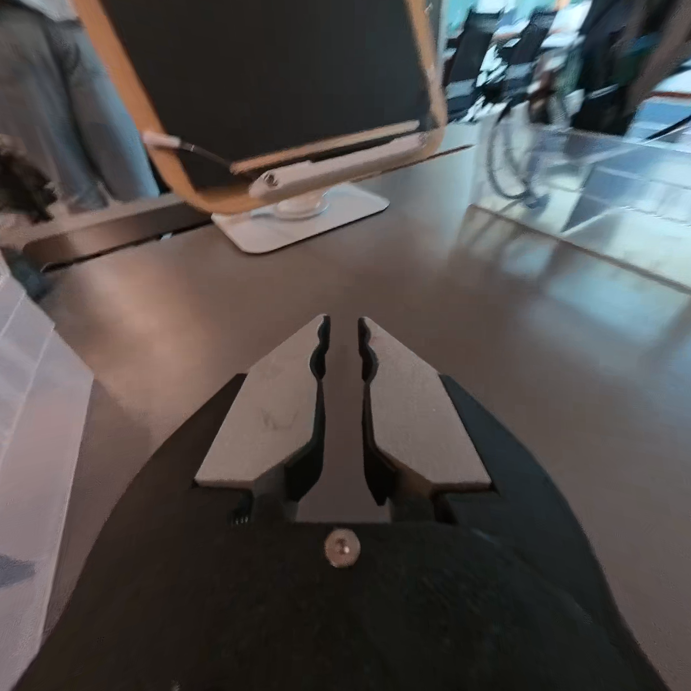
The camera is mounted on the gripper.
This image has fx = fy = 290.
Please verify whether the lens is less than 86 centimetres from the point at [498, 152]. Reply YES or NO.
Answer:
YES
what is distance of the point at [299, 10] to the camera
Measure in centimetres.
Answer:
Roughly 25.9 centimetres
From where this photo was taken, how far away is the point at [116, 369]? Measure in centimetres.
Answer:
Roughly 23.6 centimetres
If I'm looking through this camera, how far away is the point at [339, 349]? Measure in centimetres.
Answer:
Roughly 24.0 centimetres
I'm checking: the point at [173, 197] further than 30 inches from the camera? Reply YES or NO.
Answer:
NO
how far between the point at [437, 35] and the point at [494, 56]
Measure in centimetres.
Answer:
Roughly 377.0 centimetres
